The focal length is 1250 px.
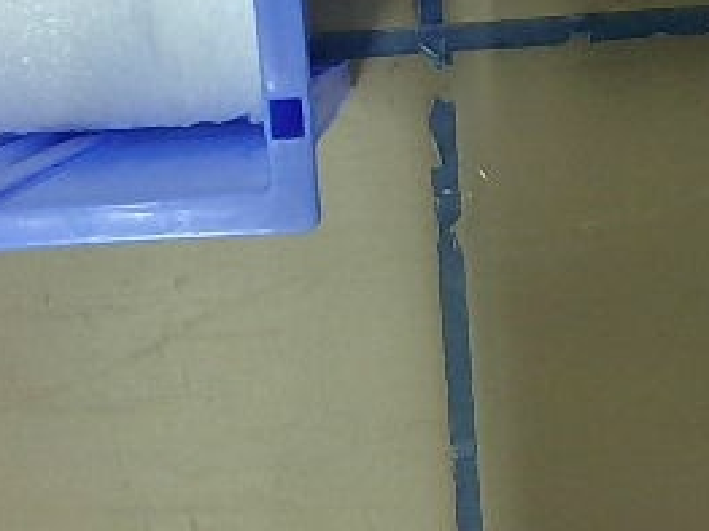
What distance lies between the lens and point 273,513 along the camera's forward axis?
49.3 cm

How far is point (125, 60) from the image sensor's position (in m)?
0.423

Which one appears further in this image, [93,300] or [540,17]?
[93,300]

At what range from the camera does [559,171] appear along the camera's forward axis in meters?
0.455

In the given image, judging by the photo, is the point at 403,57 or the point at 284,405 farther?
the point at 284,405

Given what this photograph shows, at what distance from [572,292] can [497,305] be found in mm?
29

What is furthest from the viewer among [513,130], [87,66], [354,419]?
[354,419]

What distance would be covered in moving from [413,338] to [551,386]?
55 millimetres

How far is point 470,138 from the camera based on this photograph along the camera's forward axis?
0.454m

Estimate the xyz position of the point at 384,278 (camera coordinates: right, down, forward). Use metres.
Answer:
(0.011, 0.005, 0.468)

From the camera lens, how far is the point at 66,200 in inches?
13.13

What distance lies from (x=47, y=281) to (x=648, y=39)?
24.0 centimetres

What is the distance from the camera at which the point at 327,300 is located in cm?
47.2

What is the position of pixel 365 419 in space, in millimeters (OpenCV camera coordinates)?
(4, 58, 482)

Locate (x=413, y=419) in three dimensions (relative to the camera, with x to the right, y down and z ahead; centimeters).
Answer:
(2.3, 5.8, 48.0)

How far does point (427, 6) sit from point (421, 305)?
0.111 meters

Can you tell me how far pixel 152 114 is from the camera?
1.403ft

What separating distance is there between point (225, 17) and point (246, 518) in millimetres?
197

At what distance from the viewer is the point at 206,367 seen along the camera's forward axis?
1.578 feet

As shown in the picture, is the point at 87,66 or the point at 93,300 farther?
the point at 93,300

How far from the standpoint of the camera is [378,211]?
0.462m

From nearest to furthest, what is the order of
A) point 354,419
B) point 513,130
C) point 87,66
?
point 87,66
point 513,130
point 354,419
